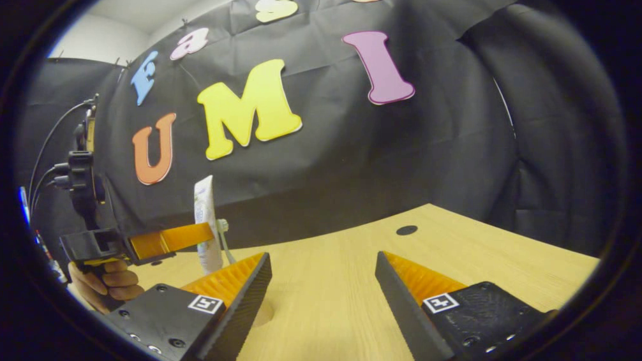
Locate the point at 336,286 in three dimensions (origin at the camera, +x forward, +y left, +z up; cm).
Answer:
(30.9, -2.7, -20.8)

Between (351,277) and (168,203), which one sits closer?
(351,277)

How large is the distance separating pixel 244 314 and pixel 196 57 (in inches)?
40.16

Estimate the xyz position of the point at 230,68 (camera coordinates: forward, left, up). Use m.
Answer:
(0.609, 0.346, 0.476)

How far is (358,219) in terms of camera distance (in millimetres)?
579

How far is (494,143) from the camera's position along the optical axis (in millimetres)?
464

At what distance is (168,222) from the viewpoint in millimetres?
624

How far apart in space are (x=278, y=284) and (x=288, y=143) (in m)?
0.43

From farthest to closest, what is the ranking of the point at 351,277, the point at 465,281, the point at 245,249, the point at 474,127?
the point at 245,249 → the point at 474,127 → the point at 351,277 → the point at 465,281

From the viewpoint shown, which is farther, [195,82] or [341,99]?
[195,82]

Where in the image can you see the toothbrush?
(223, 235)

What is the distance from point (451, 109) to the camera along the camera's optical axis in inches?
19.26

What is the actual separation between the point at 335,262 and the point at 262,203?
0.31 meters

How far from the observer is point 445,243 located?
325 millimetres

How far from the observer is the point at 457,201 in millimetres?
521

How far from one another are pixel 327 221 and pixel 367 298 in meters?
0.35

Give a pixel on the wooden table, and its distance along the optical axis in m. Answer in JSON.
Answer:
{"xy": [345, 291], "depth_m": 0.287}

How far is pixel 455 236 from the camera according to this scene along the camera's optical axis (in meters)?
0.33

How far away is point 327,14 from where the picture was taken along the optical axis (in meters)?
0.56
